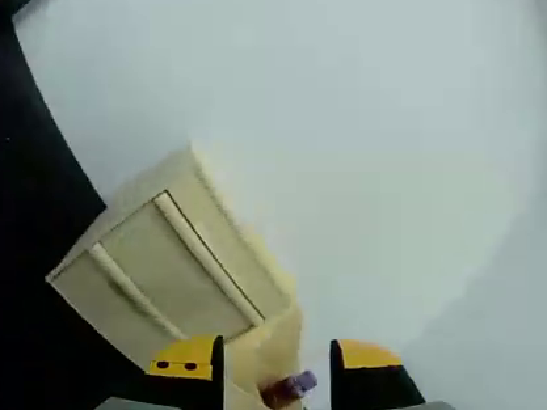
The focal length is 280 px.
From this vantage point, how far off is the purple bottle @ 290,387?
Maybe 308 mm.
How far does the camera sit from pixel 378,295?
It's about 569 mm away.
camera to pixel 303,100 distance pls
I'd say 399 mm.
